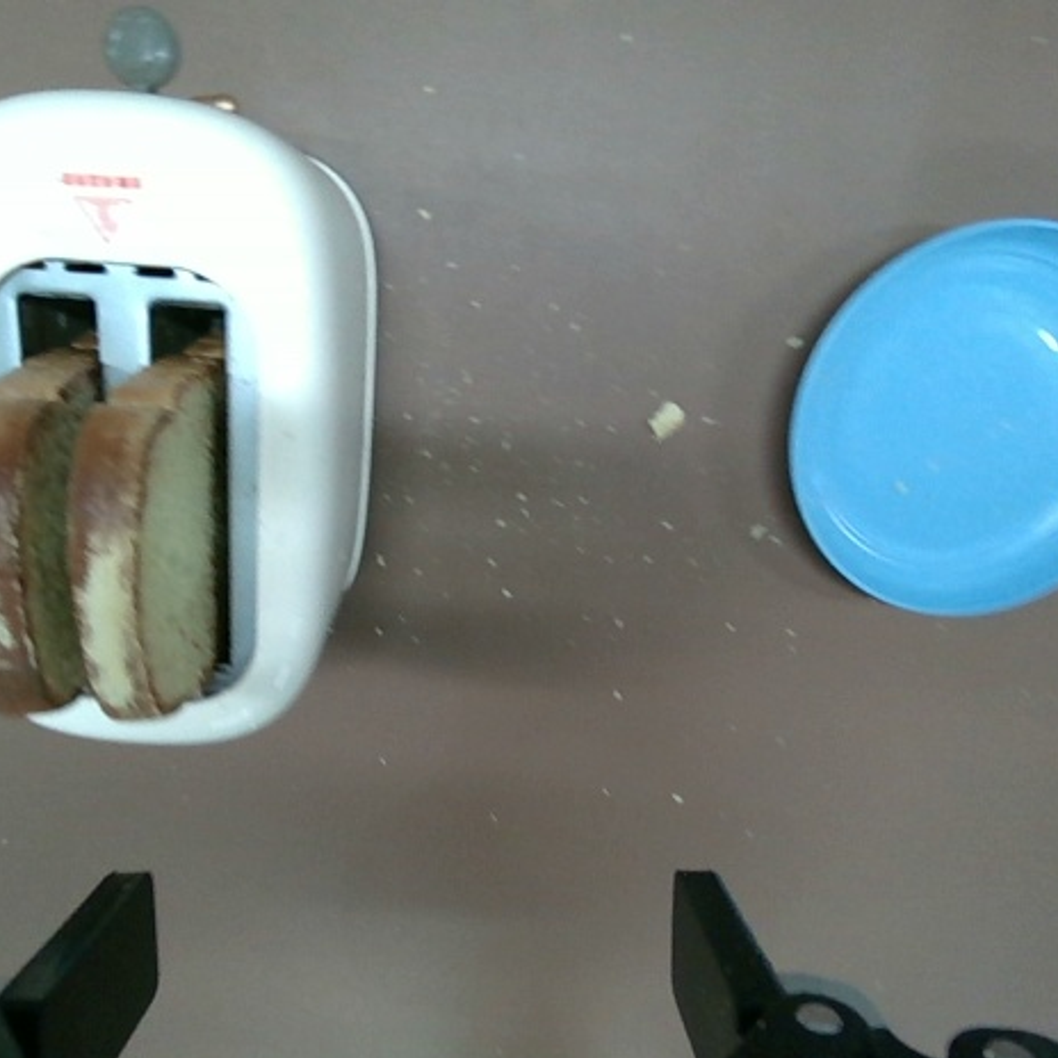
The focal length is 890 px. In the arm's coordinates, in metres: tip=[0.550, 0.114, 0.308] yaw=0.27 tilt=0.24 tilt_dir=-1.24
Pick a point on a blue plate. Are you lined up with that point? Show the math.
Blue plate: pixel (990, 404)
Spot straight below the gripper: (441, 481)
Gap right in the picture ≈ 0.284 m
Gap up in the picture ≈ 0.034 m
Picture right, in the arm's axes = (cos(yaw), sin(yaw)) = (cos(0.27), sin(0.27)) = (0.964, 0.267)
Picture up, in the arm's axes = (-sin(yaw), cos(yaw)) = (-0.267, 0.964)
Move = gap right · picture right + gap up · picture up = 0.284 · (0.964, 0.267) + 0.034 · (-0.267, 0.964) = (0.265, 0.109) m
Target = tip + move = (0.550, 0.114) + (0.265, 0.109) = (0.815, 0.223) m
Distance to move = √(0.265² + 0.109²) = 0.287 m
Lined up (within 0.02 m)? 0.287 ≥ 0.02, so no
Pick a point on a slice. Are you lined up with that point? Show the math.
Slice: pixel (142, 489)
Spot straight below the gripper: (441, 481)
Gap right in the picture ≈ -0.075 m
Gap up in the picture ≈ 0.055 m
Picture right, in the arm's axes = (cos(yaw), sin(yaw)) = (cos(0.27), sin(0.27)) = (0.964, 0.267)
Picture up, in the arm's axes = (-sin(yaw), cos(yaw)) = (-0.267, 0.964)
Move = gap right · picture right + gap up · picture up = -0.075 · (0.964, 0.267) + 0.055 · (-0.267, 0.964) = (-0.087, 0.033) m
Target = tip + move = (0.550, 0.114) + (-0.087, 0.033) = (0.463, 0.147) m
Distance to move = √((-0.087)² + 0.033²) = 0.093 m
Lined up (within 0.02 m)? 0.093 ≥ 0.02, so no
